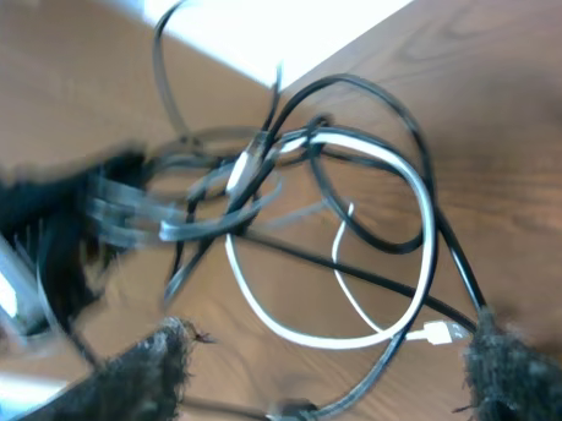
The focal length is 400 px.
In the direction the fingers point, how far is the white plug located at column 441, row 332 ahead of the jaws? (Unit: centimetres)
About 18.6 cm

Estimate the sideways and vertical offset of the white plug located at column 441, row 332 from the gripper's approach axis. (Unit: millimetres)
Right 101 mm, then down 149 mm

